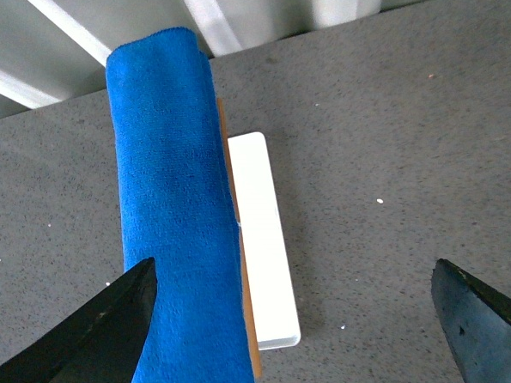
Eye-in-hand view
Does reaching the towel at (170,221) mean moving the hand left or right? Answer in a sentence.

The answer is left.

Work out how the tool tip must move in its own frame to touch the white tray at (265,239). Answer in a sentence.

Move 0.2 cm to the left, 16.4 cm down and 23.8 cm forward.

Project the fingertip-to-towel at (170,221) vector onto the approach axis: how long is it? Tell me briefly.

Close to 12.6 cm.

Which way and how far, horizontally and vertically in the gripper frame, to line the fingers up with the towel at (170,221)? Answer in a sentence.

The in-plane displacement from the gripper axis to the towel at (170,221) amounts to 7.2 cm to the left and 6.5 cm down.

